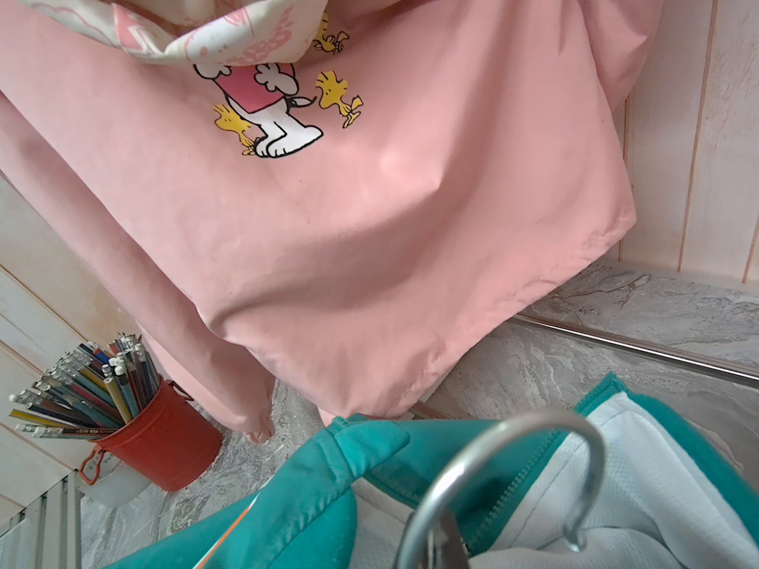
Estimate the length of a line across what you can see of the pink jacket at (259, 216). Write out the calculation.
Physical span ≈ 42.9 cm
Edge pixels: (43, 216), (634, 216)
Span in the image = 634 - 43 = 591 px
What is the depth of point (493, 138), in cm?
27.5
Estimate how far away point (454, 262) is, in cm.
32.1
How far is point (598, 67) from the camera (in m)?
0.282
